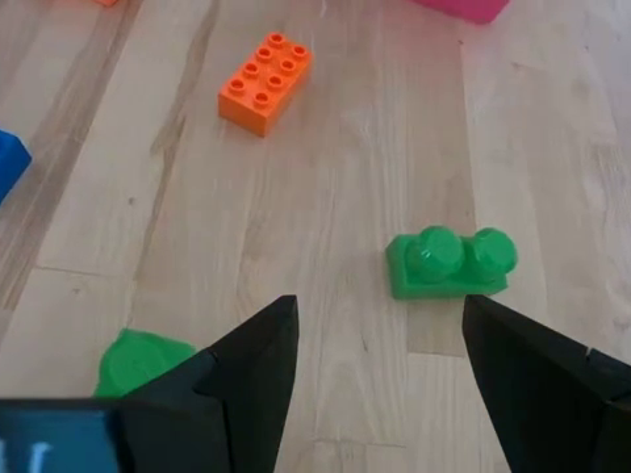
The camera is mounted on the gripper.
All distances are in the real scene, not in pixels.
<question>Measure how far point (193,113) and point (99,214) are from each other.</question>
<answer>8.2 cm.</answer>
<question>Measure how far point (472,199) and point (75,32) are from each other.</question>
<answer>27.0 cm.</answer>
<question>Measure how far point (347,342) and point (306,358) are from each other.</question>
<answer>2.3 cm.</answer>
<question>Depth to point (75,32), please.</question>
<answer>26.8 cm.</answer>
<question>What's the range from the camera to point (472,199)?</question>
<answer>27.5 cm.</answer>
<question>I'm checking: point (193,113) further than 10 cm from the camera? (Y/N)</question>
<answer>Y.</answer>
